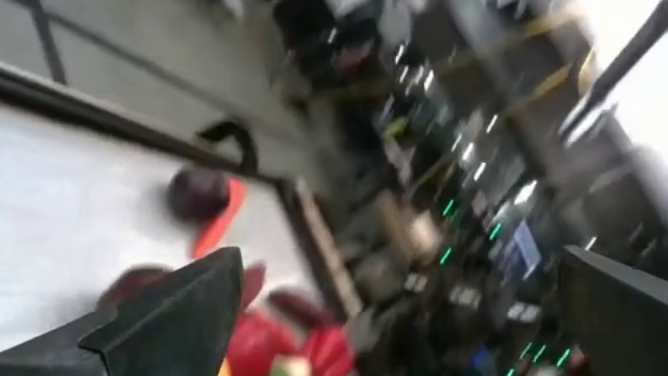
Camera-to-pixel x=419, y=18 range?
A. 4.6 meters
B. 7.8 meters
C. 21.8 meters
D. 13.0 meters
A. 4.6 meters
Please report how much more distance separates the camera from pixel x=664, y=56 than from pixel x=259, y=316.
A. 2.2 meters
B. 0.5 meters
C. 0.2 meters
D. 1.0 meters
A. 2.2 meters
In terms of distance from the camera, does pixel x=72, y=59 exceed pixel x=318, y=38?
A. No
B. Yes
A. No
